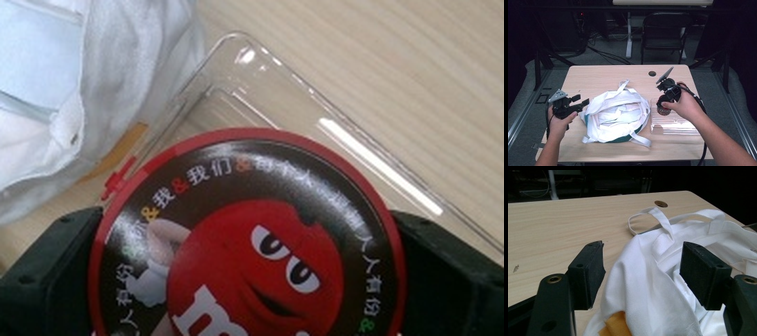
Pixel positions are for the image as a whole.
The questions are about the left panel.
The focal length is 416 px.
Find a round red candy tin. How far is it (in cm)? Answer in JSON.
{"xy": [247, 285], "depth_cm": 6.9}
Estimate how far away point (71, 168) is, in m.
0.156
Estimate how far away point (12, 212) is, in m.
0.187
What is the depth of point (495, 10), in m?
0.277
